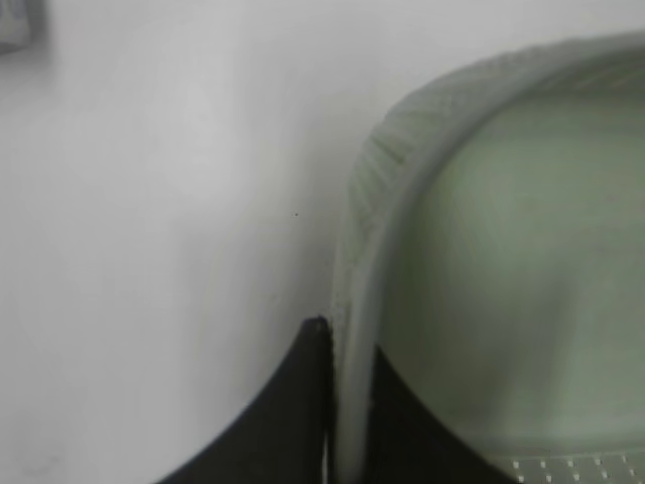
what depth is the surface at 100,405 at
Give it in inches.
9.1
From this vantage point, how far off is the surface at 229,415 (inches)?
9.5
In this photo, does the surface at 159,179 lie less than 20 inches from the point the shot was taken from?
Yes
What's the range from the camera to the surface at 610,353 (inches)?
8.0
